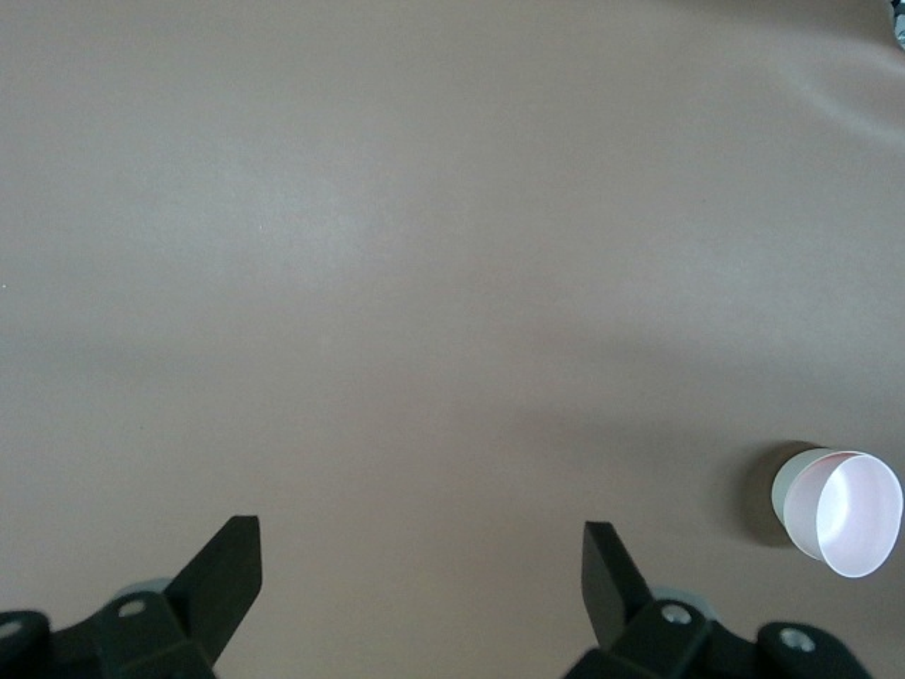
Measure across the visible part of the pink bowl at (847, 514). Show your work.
Physical size ≈ 11.6 cm
Edges: (807, 555), (871, 455)
Size in pixels = √((871 − 807)² + (555 − 455)²) = 119 px
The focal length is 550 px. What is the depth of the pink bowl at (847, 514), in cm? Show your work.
Distance from the camera = focal length × physical size / size in pixels = 550 × 11.6 / 119 = 53.6 cm
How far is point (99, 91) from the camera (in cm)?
56.0
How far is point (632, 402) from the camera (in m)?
0.585
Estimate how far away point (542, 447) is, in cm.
59.2
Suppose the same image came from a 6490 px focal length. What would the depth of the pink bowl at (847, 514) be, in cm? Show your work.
Distance from the camera = focal length × physical size / size in pixels = 6490 × 11.6 / 119 = 632.6 cm
